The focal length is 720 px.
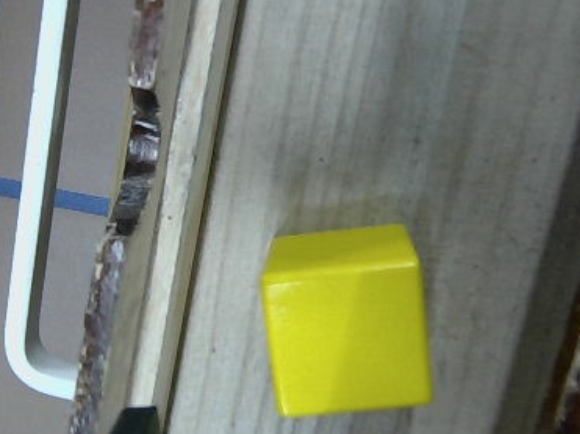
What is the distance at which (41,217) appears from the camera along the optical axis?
9.13 inches

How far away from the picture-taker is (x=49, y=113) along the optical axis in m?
0.224

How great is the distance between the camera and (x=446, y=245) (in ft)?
0.865

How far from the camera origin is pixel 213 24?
21.4 centimetres

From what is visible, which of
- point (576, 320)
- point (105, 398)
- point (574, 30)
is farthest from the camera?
point (574, 30)

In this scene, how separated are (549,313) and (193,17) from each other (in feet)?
0.543

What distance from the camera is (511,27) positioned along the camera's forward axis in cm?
24.4

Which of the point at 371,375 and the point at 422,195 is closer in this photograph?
the point at 371,375

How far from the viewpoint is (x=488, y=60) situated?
0.247m

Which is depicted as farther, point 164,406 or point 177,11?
point 164,406

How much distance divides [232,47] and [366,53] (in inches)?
1.84

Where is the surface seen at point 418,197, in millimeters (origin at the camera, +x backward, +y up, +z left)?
(-260, 7, -46)

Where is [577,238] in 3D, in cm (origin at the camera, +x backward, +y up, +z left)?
(-26.0, -0.8, -10.4)

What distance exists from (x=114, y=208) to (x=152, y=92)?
0.036 metres

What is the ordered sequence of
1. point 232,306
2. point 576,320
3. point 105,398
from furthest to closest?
point 232,306, point 105,398, point 576,320

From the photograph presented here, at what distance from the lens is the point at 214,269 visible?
271mm

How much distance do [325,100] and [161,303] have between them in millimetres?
90

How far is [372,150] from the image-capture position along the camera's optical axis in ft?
0.844

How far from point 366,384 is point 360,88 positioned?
10.1 centimetres

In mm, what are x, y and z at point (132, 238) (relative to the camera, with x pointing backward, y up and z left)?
(-203, -6, 44)

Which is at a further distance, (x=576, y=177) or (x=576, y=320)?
(x=576, y=177)

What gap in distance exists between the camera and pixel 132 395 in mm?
242

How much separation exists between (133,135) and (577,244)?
6.34 inches
